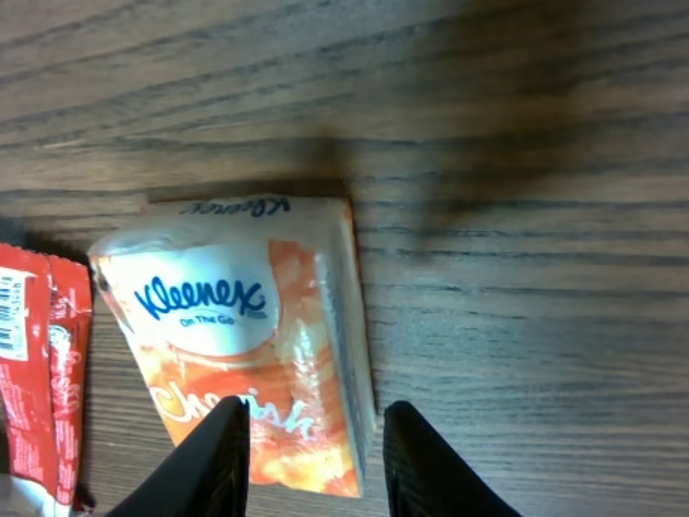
Q: aligned with the red stick packet at (x=27, y=285) within 2 inches? Answer yes or no.
A: no
Q: How far forward along the tool axis does the red stick packet at (x=27, y=285) sit relative to the gripper's fingertips? (in inches)
A: approx. 1.7 inches
